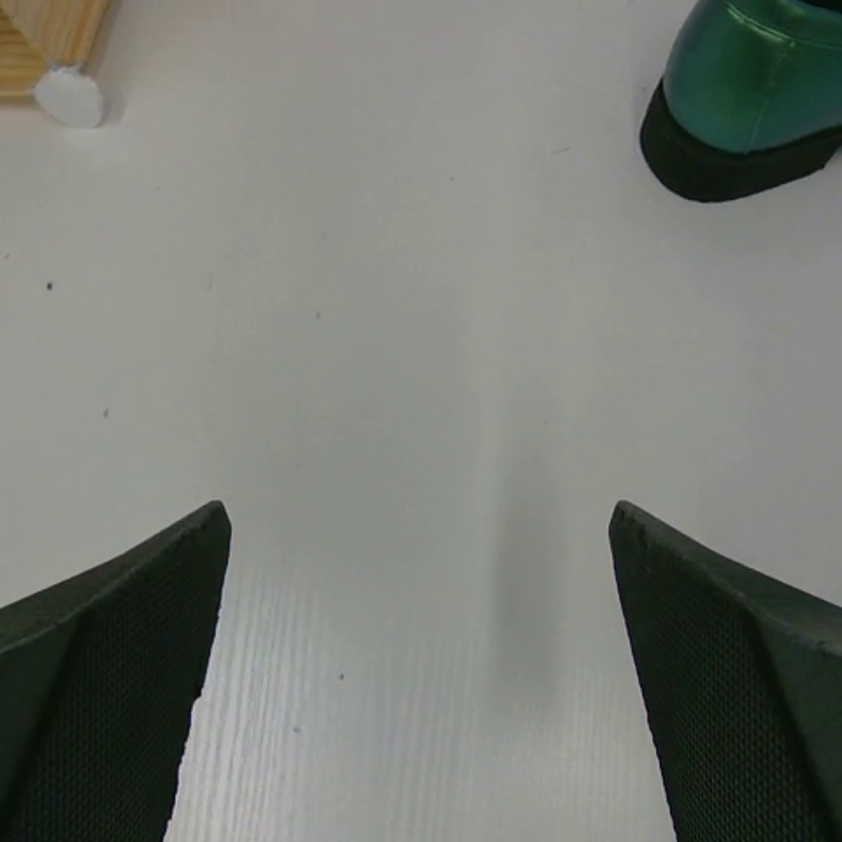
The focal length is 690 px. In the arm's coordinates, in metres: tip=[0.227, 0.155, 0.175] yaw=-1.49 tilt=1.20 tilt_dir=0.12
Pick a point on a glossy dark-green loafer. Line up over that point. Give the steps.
Glossy dark-green loafer: pixel (772, 83)
Where the gripper would land: (456, 591)
Error right in the image ≈ 0.147 m
Error up in the image ≈ 0.206 m
Image right, in the arm's axes = (cos(yaw), sin(yaw)) = (cos(-1.49), sin(-1.49)) = (0.081, -0.997)
Image up, in the arm's axes = (-sin(yaw), cos(yaw)) = (0.997, 0.081)
Move = error right × image right + error up × image up = 0.147 × (0.081, -0.997) + 0.206 × (0.997, 0.081) = (0.217, -0.130) m
Goal = tip + move = (0.227, 0.155) + (0.217, -0.130) = (0.444, 0.025) m
Distance to move = √(0.217² + (-0.130)²) = 0.253 m
Already lined up (within 0.02 m)? 0.253 ≥ 0.02, so no
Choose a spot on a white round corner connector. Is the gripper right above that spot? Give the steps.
White round corner connector: pixel (67, 95)
Where the gripper would land: (456, 591)
Error right in the image ≈ -0.216 m
Error up in the image ≈ 0.280 m
Image right, in the arm's axes = (cos(yaw), sin(yaw)) = (cos(-1.49), sin(-1.49)) = (0.081, -0.997)
Image up, in the arm's axes = (-sin(yaw), cos(yaw)) = (0.997, 0.081)
Move = error right × image right + error up × image up = -0.216 × (0.081, -0.997) + 0.280 × (0.997, 0.081) = (0.262, 0.238) m
Goal = tip + move = (0.227, 0.155) + (0.262, 0.238) = (0.489, 0.393) m
Distance to move = √(0.262² + 0.238²) = 0.354 m
Lined up (within 0.02 m)? 0.354 ≥ 0.02, so no
